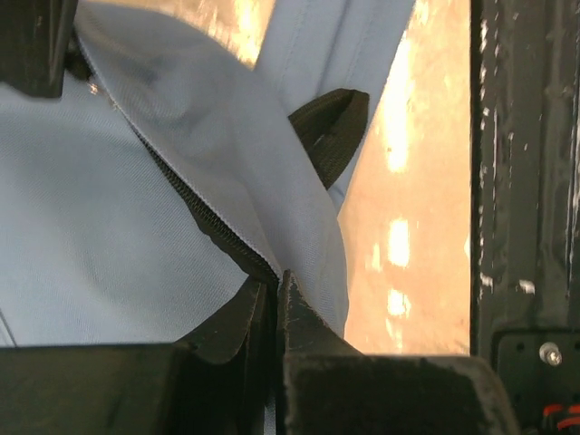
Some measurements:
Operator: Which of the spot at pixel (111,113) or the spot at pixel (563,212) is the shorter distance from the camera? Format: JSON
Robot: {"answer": "spot at pixel (111,113)"}
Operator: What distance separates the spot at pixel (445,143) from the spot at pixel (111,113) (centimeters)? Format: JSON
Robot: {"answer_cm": 20.9}
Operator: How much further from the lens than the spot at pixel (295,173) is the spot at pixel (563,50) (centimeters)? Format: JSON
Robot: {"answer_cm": 4.2}
